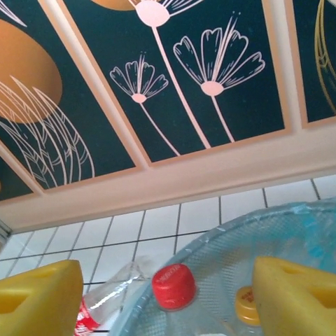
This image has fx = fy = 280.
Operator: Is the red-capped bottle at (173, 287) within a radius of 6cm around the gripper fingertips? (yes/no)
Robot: No
